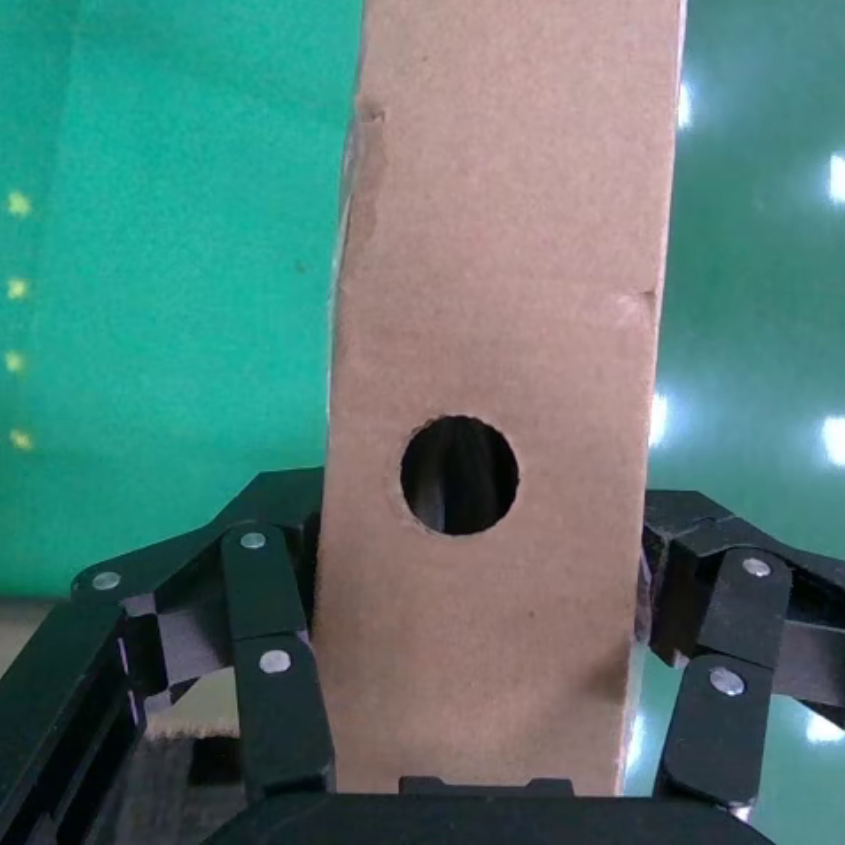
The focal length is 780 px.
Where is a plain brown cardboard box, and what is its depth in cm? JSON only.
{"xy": [509, 172], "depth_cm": 11.4}
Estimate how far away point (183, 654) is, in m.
0.110
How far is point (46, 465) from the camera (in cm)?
49.1
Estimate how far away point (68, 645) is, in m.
0.094
